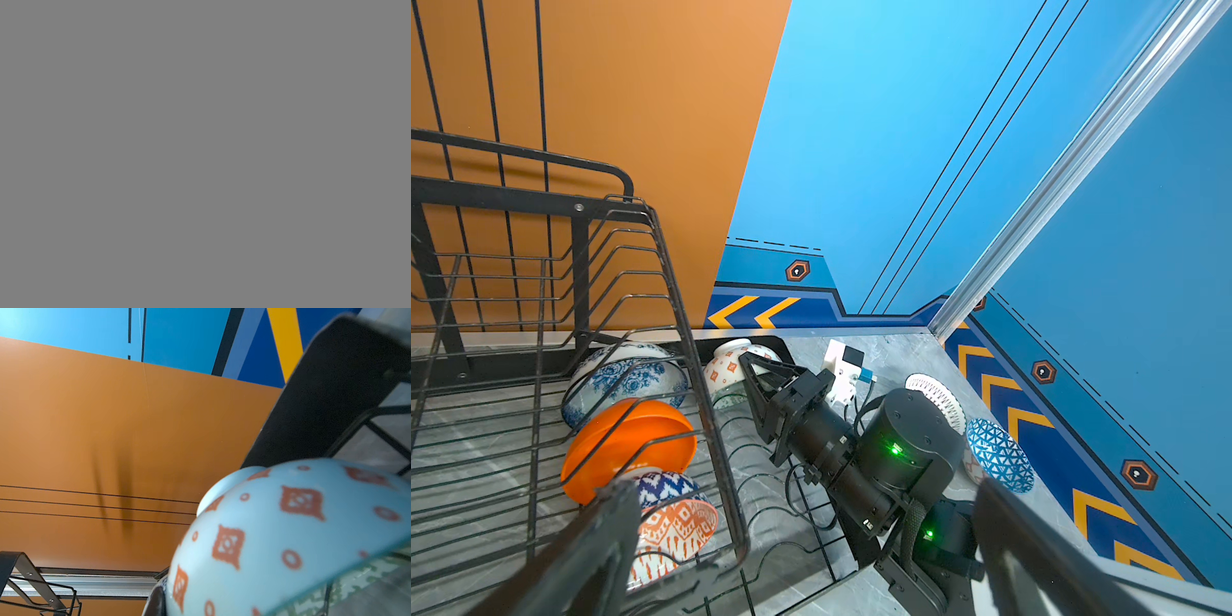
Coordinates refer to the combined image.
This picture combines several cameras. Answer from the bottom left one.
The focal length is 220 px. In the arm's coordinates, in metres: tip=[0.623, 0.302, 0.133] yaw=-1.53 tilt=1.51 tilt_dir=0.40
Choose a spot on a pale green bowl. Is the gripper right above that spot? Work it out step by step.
Pale green bowl: pixel (275, 547)
Spot straight below the gripper: (387, 606)
Error right in the picture: about 0.055 m (as if seen from straight overhead; perspective puts the point's pixel left of the landing spot)
Error up in the picture: about -0.002 m
Picture right, in the arm's axes = (cos(yaw), sin(yaw)) = (cos(-1.53), sin(-1.53)) = (0.041, -0.999)
Picture up, in the arm's axes = (-sin(yaw), cos(yaw)) = (0.999, 0.041)
Move = error right * picture right + error up * picture up = 0.055 * (0.041, -0.999) + (-0.002) * (0.999, 0.041) = (0.000, -0.055) m
New position = tip + move = (0.623, 0.302) + (0.000, -0.055) = (0.623, 0.247) m
Length of the move = sqrt(0.000^2 + (-0.055)^2) = 0.055 m
Lined up (within 0.02 m)? 0.055 >= 0.02, so no
